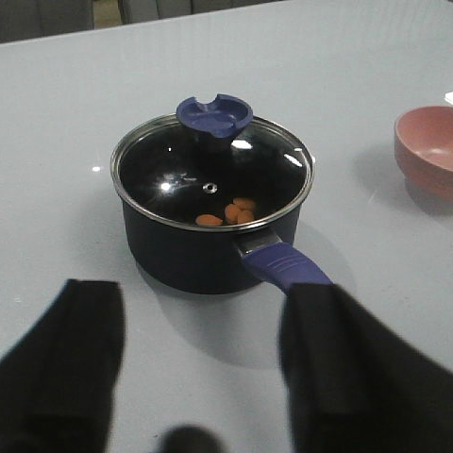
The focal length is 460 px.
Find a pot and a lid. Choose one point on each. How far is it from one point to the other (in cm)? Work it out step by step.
Pot: pixel (165, 160), depth ≈ 45.6 cm
Lid: pixel (228, 197), depth ≈ 46.6 cm
Offset in the image plane ≈ 7.3 cm
Depth offset = 46.6 - 45.6 = 1.0 cm
Distance = sqrt(offset in the image plane^2 + depth offset^2) = sqrt(7.3^2 + 1.0^2) = 7.4 cm
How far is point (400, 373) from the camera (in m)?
0.079
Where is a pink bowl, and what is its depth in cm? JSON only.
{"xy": [448, 146], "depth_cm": 54.3}
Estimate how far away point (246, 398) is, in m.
0.335
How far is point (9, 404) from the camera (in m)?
0.073
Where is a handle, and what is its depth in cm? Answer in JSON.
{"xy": [276, 263], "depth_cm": 30.6}
